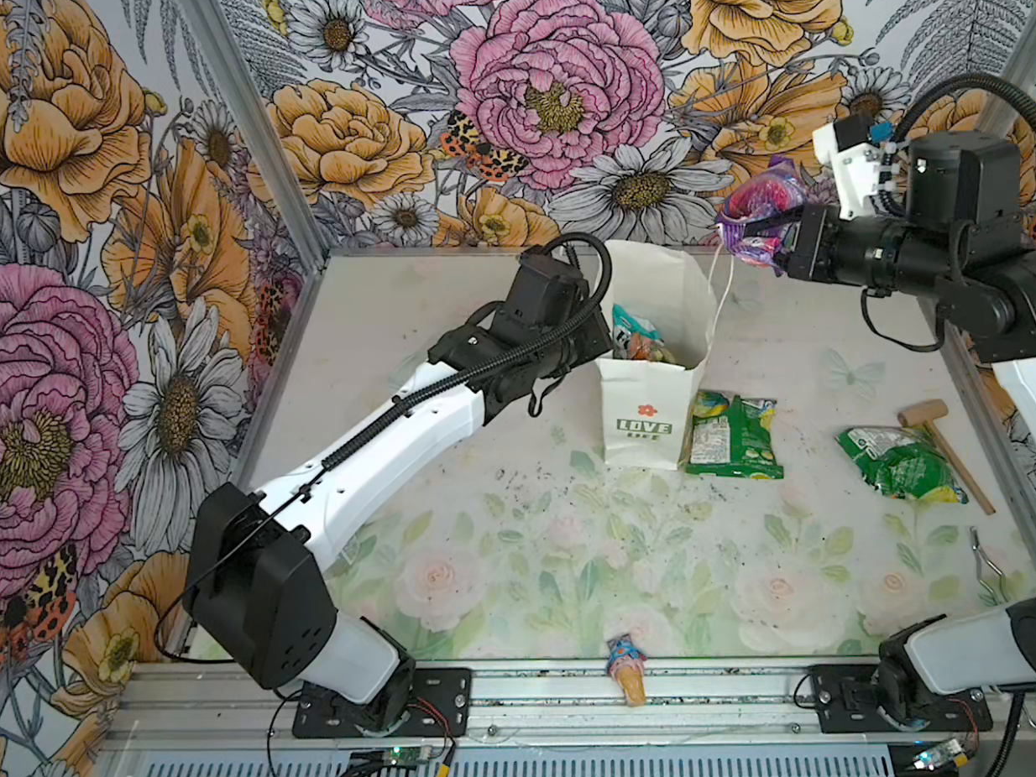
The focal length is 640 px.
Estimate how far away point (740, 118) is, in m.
1.061
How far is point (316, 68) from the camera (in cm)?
98.8
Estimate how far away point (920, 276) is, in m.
0.491
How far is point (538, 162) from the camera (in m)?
1.119
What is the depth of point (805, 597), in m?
0.839
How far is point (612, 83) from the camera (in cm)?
100.7
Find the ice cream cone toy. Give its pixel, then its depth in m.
(626, 661), 0.757 m
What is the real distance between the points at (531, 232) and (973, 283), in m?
0.906
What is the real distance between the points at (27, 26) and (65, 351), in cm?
33.1
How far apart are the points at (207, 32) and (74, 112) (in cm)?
27.8
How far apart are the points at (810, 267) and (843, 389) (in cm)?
58.5
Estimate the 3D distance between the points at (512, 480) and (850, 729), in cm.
51.7
